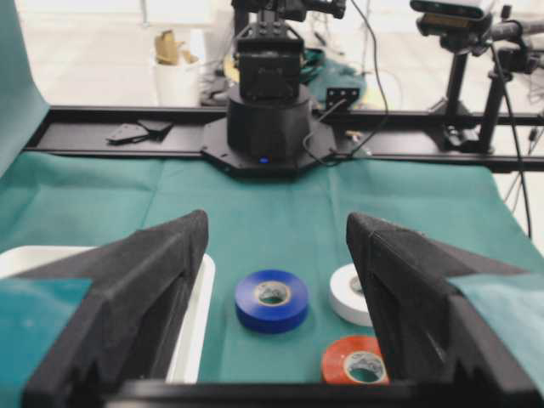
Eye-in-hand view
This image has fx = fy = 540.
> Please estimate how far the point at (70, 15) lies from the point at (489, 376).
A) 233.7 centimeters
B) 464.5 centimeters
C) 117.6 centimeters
B
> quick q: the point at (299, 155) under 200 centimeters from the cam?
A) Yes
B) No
A
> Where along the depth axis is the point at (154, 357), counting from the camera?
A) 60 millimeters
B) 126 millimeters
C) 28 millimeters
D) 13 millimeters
B
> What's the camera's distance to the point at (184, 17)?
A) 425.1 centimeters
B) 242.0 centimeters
A
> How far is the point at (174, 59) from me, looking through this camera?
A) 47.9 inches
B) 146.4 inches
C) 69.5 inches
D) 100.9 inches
D
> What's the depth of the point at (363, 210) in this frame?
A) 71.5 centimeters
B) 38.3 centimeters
A
